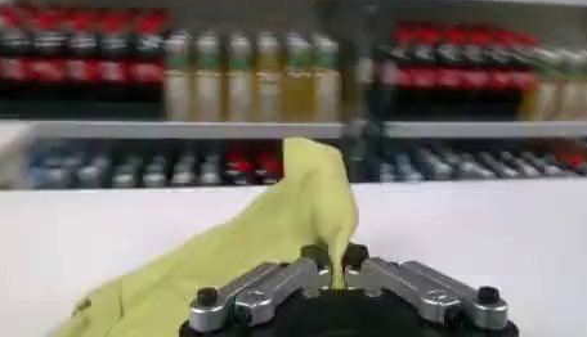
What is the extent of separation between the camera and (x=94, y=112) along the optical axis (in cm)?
101.7

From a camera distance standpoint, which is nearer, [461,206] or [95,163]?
[461,206]

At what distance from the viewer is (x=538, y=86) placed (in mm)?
1142

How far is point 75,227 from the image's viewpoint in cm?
46.0

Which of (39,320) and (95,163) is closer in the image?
(39,320)

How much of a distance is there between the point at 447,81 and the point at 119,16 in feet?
2.798

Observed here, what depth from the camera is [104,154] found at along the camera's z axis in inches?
46.04

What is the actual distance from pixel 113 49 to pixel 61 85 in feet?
0.492

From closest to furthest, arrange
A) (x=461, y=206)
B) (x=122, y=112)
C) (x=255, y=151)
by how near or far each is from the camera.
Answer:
(x=461, y=206)
(x=122, y=112)
(x=255, y=151)

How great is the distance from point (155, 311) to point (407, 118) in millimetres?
941

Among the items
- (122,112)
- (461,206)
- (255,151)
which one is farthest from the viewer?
(255,151)

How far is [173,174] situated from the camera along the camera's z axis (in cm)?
115.2

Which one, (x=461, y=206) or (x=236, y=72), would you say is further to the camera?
(x=236, y=72)

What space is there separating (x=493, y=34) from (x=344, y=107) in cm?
47.2

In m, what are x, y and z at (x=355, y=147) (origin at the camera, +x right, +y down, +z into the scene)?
(0.152, -0.052, 1.028)

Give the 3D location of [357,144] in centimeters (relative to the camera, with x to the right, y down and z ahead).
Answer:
(15.5, -5.8, 102.3)

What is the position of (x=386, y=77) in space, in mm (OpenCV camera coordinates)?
(217, -211, 972)

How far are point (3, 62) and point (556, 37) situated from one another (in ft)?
5.436

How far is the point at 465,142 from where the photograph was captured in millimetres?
1373

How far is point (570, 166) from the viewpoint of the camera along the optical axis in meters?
1.231

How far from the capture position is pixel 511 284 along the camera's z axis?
1.299ft

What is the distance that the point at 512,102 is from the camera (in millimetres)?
1161

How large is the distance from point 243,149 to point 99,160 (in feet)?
1.242
